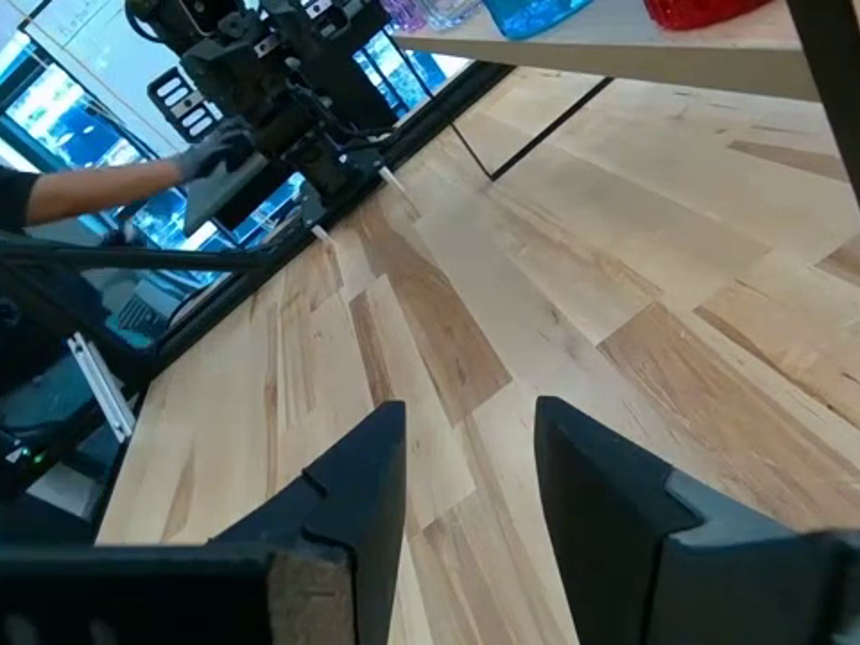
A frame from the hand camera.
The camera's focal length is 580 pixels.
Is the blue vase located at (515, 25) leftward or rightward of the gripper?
Right
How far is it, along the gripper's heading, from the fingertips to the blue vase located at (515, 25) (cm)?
14.3 cm
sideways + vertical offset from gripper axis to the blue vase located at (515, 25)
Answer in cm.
2.5 cm right and 8.3 cm up
